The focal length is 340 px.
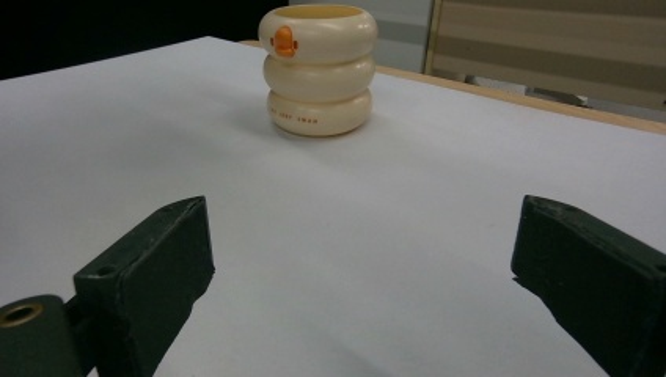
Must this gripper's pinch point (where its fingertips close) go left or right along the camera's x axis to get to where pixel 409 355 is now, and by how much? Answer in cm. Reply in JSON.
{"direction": "right", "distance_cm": 2.6}

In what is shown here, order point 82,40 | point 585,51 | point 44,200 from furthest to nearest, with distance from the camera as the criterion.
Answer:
point 585,51, point 82,40, point 44,200

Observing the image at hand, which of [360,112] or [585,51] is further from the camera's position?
[585,51]

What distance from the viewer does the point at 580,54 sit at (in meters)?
1.146

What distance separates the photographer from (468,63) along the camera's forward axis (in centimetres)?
137.9

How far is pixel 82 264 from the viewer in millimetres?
194

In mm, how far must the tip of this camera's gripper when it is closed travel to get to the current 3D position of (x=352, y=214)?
119

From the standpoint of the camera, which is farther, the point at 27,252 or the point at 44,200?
the point at 44,200

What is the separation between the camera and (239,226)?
0.220m

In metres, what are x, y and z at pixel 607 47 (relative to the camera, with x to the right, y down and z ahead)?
(0.894, -0.459, 1.098)

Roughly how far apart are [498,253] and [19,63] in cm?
103.1

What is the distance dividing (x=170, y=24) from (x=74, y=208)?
0.976 metres

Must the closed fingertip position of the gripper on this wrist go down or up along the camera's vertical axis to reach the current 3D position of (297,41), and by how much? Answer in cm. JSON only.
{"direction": "up", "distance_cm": 12.3}

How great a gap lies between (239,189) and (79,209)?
0.355 ft

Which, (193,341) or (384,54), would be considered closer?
(193,341)

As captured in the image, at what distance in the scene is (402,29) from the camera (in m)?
1.425

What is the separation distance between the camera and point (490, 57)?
51.97 inches

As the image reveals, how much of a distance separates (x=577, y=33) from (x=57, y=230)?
1451mm

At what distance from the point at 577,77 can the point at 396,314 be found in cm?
139.0

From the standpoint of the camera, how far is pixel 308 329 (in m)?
0.162

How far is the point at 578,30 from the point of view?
1.116m

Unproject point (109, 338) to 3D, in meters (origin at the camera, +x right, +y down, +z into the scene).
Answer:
(-0.039, 0.026, 0.060)

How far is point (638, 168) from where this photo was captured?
278 mm

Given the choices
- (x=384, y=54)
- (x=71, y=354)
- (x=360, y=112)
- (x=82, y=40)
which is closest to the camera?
(x=71, y=354)

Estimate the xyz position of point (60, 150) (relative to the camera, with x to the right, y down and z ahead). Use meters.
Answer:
(-0.240, -0.035, 0.300)

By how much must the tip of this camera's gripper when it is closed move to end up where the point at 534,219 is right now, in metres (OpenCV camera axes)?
(0.043, -0.001, -0.025)

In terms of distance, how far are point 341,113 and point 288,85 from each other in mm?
53
